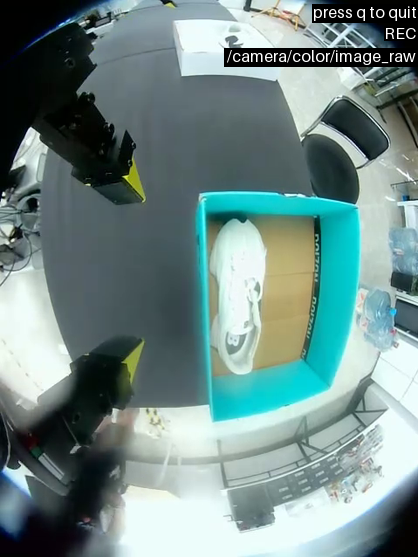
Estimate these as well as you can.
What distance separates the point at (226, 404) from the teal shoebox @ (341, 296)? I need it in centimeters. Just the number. 33.4
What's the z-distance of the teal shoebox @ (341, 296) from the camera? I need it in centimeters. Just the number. 30.4
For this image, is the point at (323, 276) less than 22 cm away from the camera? no
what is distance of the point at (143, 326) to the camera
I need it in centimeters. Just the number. 39.7
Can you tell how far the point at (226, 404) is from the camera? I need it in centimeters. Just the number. 33.5
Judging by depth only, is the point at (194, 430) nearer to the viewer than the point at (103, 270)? no
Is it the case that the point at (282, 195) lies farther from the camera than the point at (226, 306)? no
